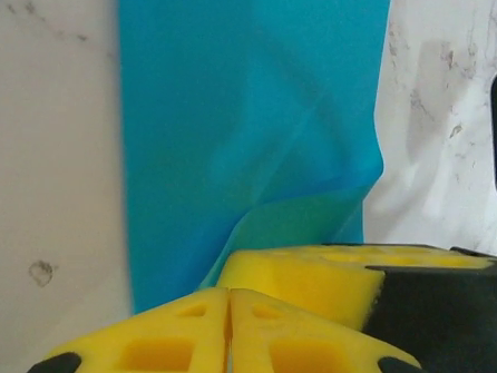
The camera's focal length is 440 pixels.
<question>How far in front of the tool tip does the sheet near x=250, y=78 sit along the approach axis, ignoring sideways offset? Tell me briefly.</question>
<answer>Looks like 3.2 centimeters.</answer>
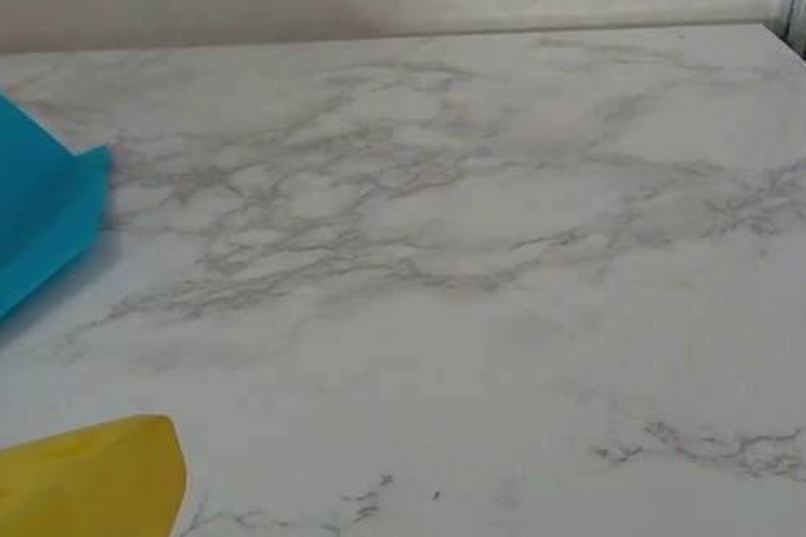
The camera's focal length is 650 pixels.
<question>How far in front of the tool tip does the plane near x=20, y=215 sit along the approach axis, ignoring sideways offset? Tell me briefly.</question>
<answer>Looks like 19.5 centimeters.</answer>
